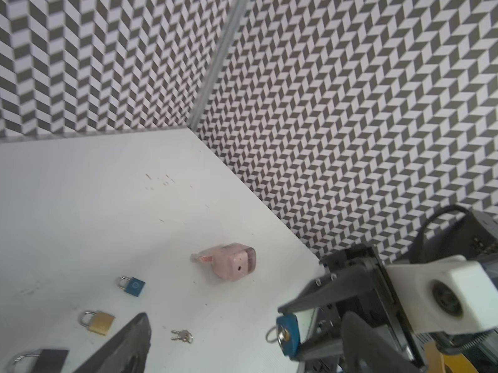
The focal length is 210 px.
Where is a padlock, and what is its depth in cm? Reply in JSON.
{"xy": [100, 323], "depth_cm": 29.9}
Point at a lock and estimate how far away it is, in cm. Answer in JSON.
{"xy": [50, 360], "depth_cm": 25.3}
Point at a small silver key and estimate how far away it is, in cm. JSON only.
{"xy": [185, 336], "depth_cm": 35.5}
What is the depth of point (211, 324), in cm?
39.1
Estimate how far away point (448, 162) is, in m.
0.541
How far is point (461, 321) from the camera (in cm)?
11.5
